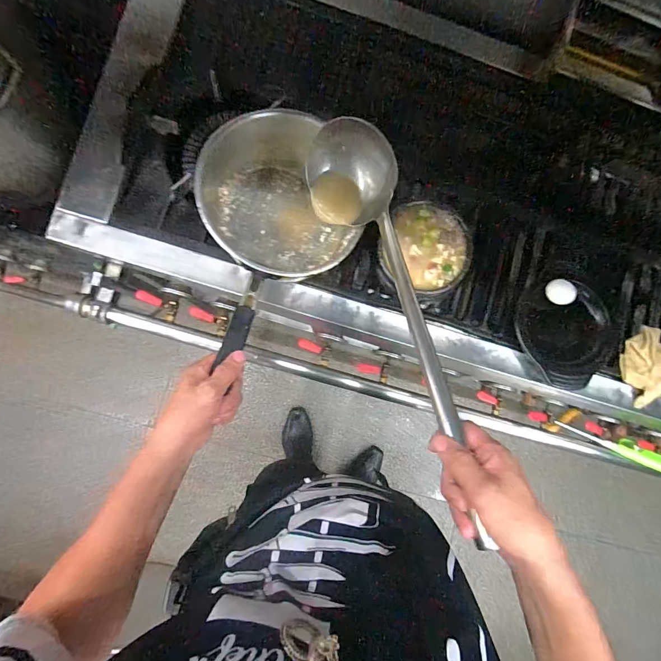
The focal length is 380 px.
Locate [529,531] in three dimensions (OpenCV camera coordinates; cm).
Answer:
(17.0, 17.2, 29.6)

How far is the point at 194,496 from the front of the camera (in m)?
1.295

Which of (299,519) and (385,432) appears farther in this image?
(385,432)

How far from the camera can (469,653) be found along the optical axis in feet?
0.859

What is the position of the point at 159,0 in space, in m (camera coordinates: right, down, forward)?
(-0.285, -0.553, 0.704)

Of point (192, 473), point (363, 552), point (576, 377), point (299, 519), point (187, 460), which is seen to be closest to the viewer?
point (363, 552)

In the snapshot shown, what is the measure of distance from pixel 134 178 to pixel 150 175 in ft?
0.090

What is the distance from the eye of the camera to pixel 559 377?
2.079ft

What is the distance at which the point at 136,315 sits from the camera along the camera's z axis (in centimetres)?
70.6

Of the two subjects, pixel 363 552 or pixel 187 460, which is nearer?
pixel 363 552

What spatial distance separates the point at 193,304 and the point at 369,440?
88.3cm

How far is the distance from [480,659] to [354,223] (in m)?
0.502

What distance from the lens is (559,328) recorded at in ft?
2.114

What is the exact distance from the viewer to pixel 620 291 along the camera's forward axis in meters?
0.663

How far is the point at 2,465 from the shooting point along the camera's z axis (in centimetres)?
143.8

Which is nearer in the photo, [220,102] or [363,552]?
[363,552]

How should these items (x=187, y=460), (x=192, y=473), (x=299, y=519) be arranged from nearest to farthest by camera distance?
(x=299, y=519) → (x=187, y=460) → (x=192, y=473)

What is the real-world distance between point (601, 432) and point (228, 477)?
1150 millimetres

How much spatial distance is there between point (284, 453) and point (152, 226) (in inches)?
37.08

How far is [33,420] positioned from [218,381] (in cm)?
145.8

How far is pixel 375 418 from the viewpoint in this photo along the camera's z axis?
4.459 ft

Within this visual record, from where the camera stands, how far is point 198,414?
43.3 centimetres

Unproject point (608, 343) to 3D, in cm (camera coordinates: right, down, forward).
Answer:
(50.1, 2.5, 64.6)
